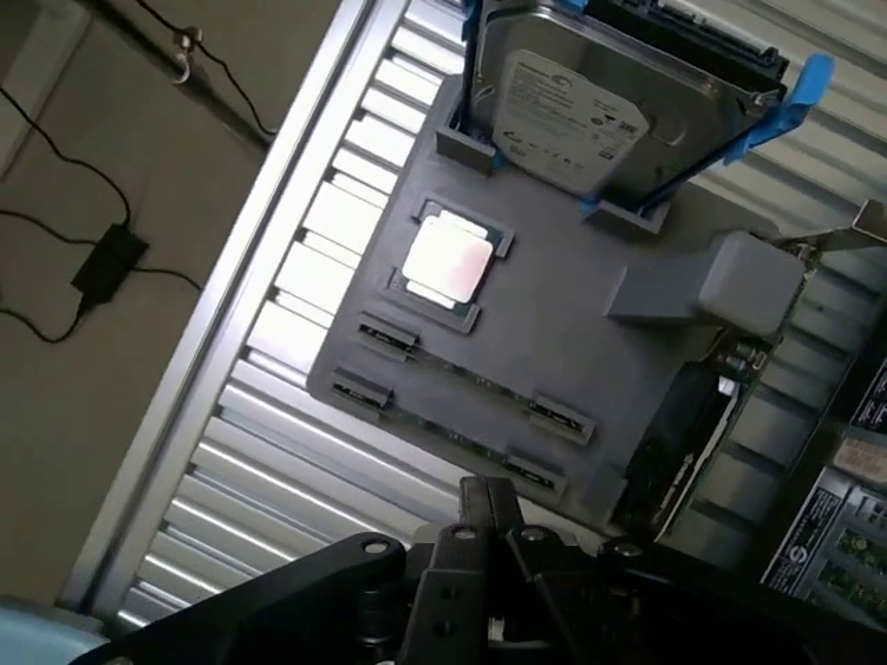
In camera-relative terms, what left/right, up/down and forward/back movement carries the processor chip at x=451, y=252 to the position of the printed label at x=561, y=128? right 4.7cm, then up 4.4cm, then back 6.8cm
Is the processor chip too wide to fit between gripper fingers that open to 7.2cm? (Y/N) N
